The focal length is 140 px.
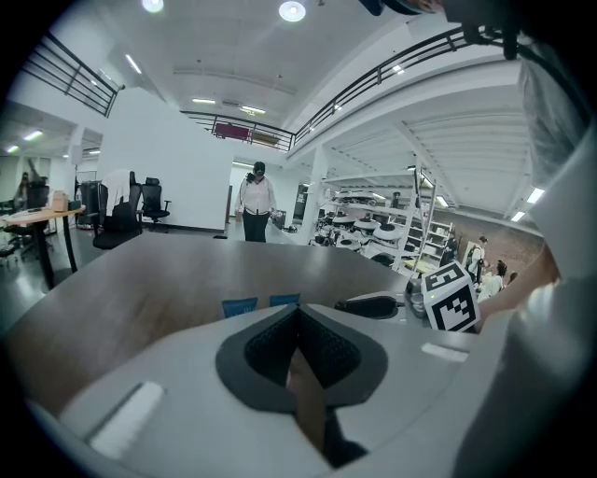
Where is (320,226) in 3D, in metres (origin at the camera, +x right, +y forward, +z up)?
(0.411, 2.453, 0.184)

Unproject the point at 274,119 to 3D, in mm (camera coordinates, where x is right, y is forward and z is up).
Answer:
(-1236, 6420, 6466)

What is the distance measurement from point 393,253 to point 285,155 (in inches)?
187.25

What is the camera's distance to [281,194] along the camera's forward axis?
5.868 m

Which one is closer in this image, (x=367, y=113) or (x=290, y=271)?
(x=290, y=271)

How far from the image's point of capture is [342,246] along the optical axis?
2.106 m

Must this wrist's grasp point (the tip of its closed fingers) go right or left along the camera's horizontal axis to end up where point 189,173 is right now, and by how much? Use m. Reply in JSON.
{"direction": "left", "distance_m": 2.441}

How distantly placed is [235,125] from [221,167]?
265.2cm

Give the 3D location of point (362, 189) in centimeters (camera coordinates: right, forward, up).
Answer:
(123.3, 244.7, 90.4)

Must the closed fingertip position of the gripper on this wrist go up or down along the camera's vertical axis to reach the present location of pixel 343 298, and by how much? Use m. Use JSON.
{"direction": "down", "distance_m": 0.113}

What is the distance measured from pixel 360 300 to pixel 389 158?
12.526 ft

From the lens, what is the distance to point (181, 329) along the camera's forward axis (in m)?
0.162

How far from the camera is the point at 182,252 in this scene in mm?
405

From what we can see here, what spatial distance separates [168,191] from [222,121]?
10.583 ft

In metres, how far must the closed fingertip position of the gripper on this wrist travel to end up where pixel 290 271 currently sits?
0.359

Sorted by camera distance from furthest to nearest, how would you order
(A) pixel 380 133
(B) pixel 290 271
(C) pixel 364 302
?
(A) pixel 380 133
(B) pixel 290 271
(C) pixel 364 302

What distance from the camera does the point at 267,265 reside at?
0.467 m

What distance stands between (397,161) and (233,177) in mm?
5383

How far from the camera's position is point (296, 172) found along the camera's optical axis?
5827 mm

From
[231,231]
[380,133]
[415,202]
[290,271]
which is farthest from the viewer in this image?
[231,231]

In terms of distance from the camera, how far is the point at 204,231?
3.027m

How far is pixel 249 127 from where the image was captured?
4.150 meters

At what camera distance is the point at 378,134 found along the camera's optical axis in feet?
6.647

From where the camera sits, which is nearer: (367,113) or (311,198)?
(367,113)

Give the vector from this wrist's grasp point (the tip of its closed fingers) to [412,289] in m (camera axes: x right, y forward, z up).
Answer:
(0.165, 0.059, -0.026)

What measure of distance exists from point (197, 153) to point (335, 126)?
2.996 meters

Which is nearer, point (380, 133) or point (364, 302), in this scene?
point (364, 302)
